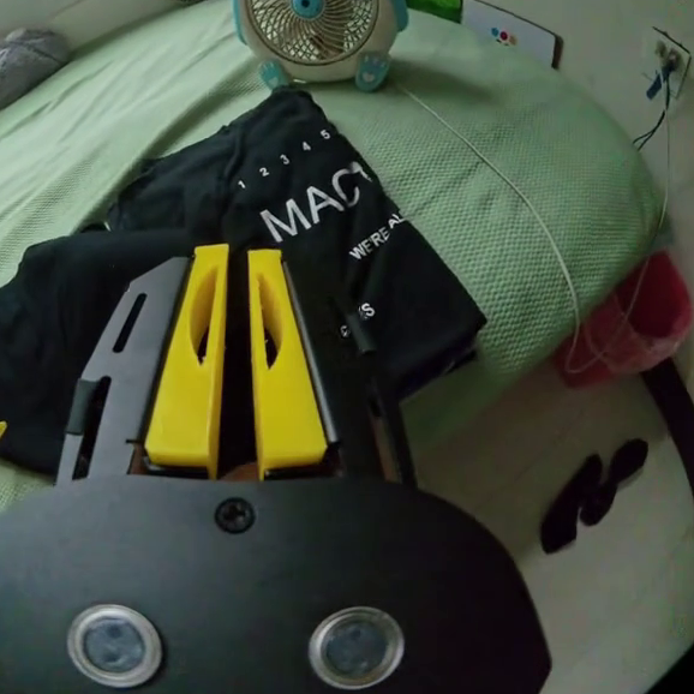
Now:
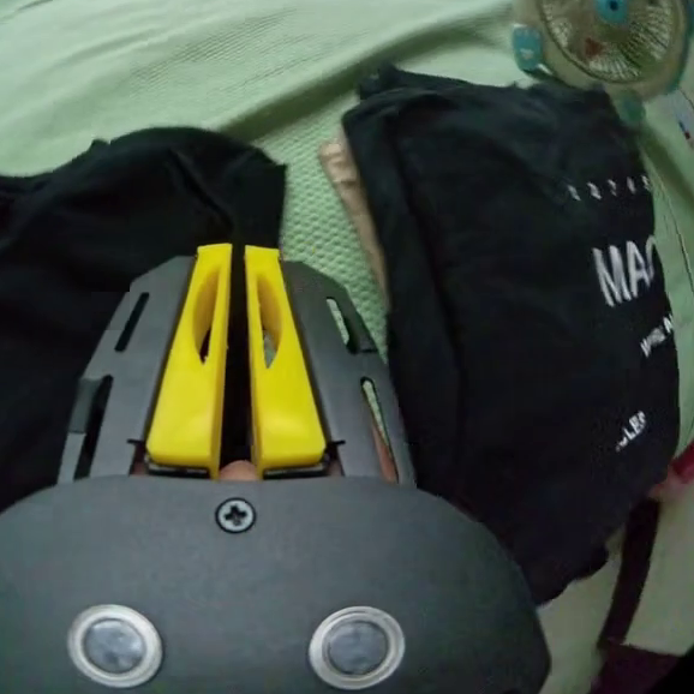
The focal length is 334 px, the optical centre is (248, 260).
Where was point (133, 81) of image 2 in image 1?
[25, 230]
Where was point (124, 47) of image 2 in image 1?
[17, 208]
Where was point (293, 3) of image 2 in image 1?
[110, 133]
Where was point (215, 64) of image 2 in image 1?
[67, 202]
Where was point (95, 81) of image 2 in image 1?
[5, 237]
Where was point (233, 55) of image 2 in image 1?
[76, 192]
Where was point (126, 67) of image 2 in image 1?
[20, 223]
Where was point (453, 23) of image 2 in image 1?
[210, 94]
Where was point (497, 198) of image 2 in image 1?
[174, 221]
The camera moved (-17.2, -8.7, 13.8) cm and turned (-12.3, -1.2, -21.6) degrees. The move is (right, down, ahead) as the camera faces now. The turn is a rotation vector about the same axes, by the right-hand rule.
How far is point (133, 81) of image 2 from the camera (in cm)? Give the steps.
Match in image 1: (25, 230)
Lens distortion: too large to triangulate
Depth: about 30.8 cm
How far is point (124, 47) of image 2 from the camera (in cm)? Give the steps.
Match in image 1: (17, 208)
Lens distortion: too large to triangulate
Depth: about 33.7 cm
